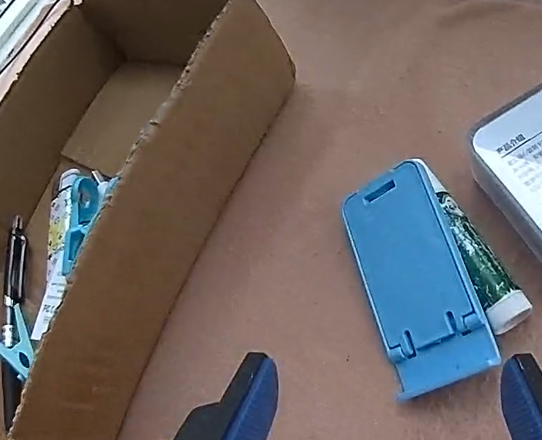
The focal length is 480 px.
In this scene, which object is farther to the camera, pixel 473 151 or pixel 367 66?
pixel 367 66

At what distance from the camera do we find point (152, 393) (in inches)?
7.84

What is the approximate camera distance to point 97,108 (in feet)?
1.004

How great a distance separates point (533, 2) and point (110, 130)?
0.252m

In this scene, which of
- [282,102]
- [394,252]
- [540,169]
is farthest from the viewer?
[282,102]

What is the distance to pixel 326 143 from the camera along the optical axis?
20.9cm

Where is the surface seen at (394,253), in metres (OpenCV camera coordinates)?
(0.041, 0.011, 0.156)

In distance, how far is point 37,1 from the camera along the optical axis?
1.732ft

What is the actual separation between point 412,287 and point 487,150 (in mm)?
53

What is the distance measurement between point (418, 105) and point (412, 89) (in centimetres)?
1.0

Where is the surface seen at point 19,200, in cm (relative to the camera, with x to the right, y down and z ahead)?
(-17.2, -1.4, 29.1)

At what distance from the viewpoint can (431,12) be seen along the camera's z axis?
0.216 meters

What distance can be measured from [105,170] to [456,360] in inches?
8.65

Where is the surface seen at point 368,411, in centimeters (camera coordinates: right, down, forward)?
(3.2, 6.6, 15.3)

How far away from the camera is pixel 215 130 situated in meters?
0.192

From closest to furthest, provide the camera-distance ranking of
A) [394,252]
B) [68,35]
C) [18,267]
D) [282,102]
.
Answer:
1. [394,252]
2. [282,102]
3. [18,267]
4. [68,35]

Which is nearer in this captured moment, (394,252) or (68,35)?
(394,252)

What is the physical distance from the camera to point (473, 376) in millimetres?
141

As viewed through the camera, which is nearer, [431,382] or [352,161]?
[431,382]

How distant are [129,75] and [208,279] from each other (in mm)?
172

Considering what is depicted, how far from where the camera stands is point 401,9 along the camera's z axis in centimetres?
22.6

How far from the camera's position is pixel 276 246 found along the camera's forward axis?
0.651 ft

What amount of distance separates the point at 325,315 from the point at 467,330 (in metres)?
0.057
